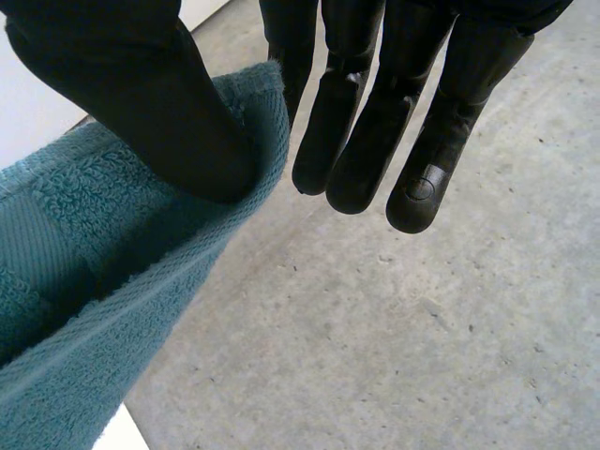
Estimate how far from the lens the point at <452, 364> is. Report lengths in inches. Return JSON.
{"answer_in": 25.1}

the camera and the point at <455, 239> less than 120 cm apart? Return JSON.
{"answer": true}

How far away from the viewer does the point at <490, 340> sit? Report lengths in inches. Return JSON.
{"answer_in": 25.1}

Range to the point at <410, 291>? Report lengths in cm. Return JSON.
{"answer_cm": 68.4}

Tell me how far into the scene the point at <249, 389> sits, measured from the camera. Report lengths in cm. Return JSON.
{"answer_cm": 68.7}

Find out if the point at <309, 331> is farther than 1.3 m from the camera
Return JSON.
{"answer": false}

